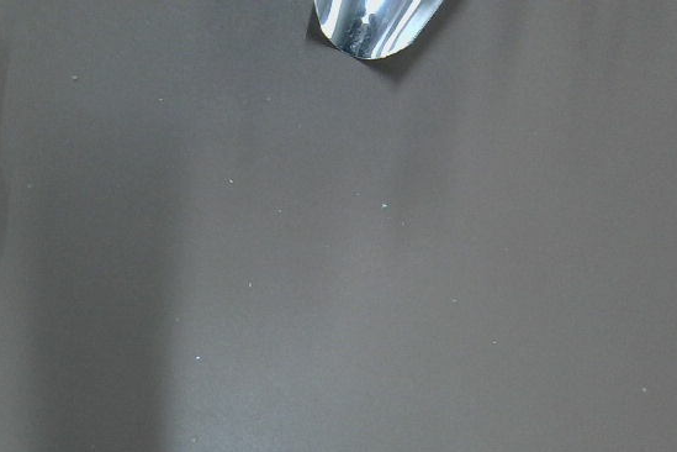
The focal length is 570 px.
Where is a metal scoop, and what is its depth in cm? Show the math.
Pixel: (377, 25)
Opposite edges: (320, 30), (423, 30)
Apparent size = 423 − 320 = 103 px
Actual size ≈ 6.5 cm
Depth = focal length × actual size / apparent size = 570 × 6.5 / 103 = 36.0 cm
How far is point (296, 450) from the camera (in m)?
0.39
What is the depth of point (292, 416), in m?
0.39
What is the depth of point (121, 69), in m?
0.36
